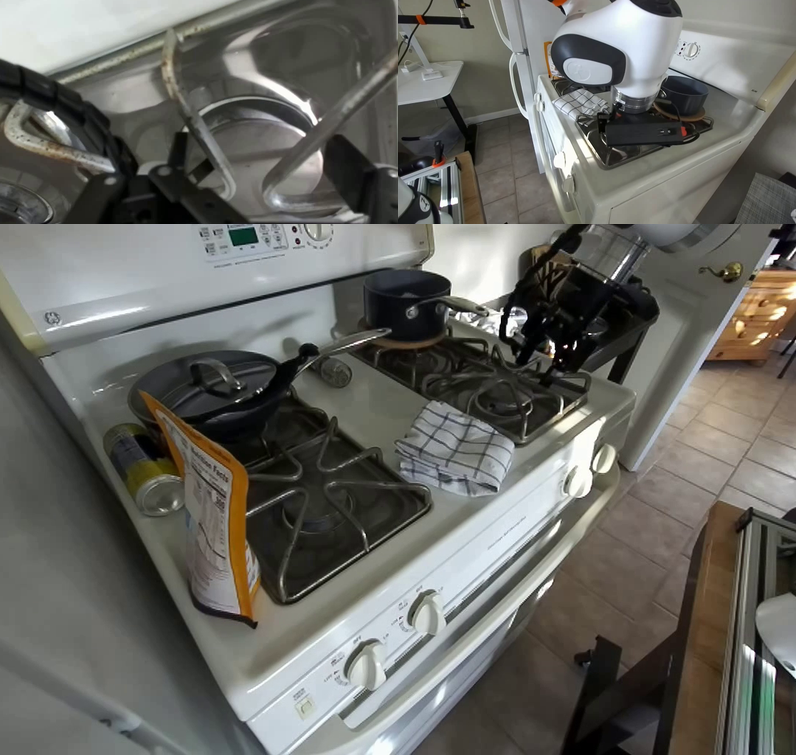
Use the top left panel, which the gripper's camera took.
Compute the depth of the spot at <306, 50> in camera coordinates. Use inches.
That's 7.4 inches.
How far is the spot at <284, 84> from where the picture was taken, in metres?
It's roughly 0.202 metres from the lens.
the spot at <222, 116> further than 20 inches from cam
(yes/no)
no
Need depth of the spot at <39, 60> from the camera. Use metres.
It's 0.193 metres away.
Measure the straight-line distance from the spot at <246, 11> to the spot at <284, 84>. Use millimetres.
58 millimetres or so.
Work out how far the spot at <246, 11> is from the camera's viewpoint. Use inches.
Approximately 6.5 inches.
